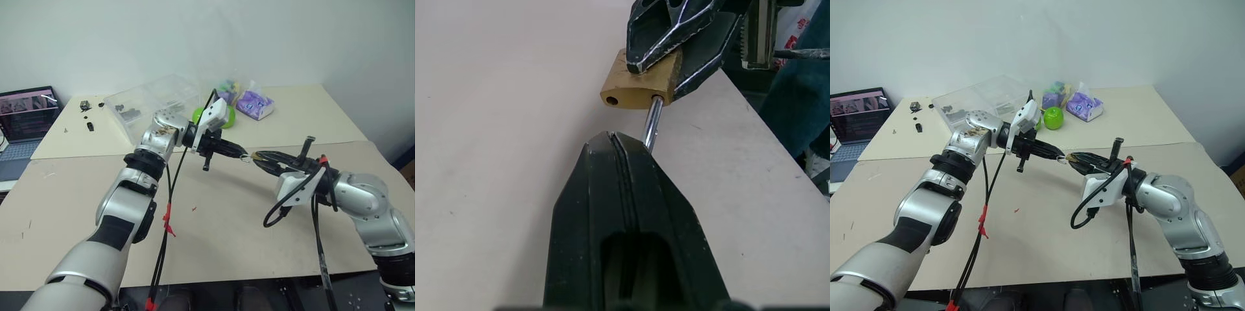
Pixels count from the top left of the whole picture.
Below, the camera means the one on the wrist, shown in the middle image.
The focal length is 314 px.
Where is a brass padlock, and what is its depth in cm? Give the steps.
Position in the image: (639, 79)
Opposite edges: (605, 79), (675, 79)
Size in the image = 675 - 605 = 70 px
Physical size ≈ 2.2 cm
Distance = focal length · physical size / size in the image = 314 · 2.2 / 70 = 9.9 cm
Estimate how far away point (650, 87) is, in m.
0.095
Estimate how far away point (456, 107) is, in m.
0.307
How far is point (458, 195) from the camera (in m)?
0.242
